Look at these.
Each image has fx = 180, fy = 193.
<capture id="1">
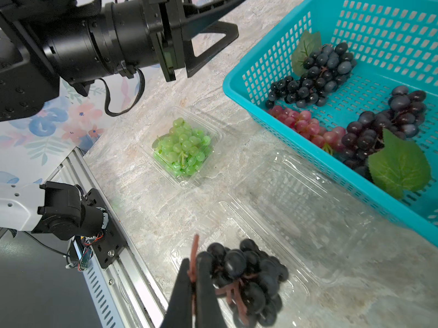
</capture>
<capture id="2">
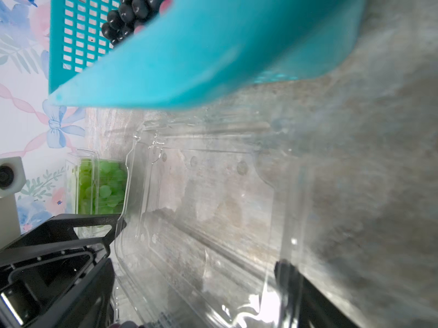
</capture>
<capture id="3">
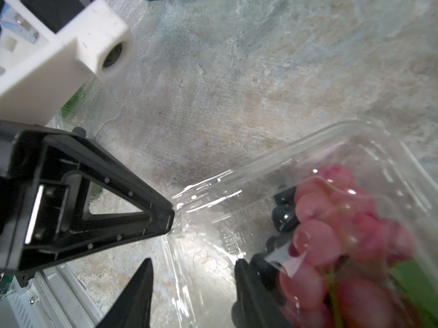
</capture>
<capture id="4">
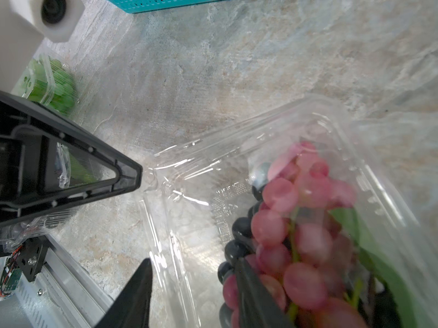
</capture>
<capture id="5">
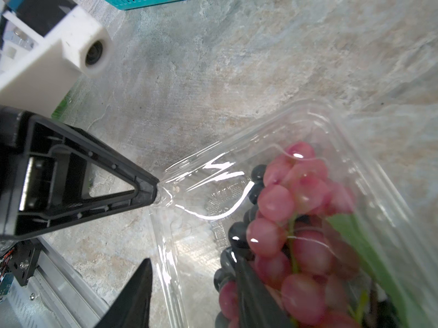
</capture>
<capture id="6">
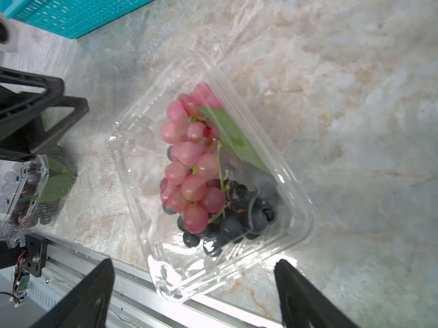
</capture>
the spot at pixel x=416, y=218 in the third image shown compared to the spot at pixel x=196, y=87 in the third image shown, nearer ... spot at pixel x=416, y=218 in the third image shown
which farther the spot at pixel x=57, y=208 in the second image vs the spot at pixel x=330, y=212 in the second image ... spot at pixel x=57, y=208 in the second image
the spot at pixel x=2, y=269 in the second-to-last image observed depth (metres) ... 0.300
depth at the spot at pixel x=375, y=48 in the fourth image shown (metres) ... 0.170
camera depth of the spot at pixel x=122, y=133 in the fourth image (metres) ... 0.272
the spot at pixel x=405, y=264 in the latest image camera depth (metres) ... 0.181
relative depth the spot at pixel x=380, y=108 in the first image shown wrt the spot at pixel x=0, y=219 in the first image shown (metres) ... 0.103
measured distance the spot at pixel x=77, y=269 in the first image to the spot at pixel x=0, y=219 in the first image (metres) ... 0.222
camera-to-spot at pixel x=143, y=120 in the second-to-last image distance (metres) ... 0.260
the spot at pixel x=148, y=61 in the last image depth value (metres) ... 0.311
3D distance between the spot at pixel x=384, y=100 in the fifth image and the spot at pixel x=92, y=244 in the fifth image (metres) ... 0.372
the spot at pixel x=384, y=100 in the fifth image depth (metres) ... 0.165
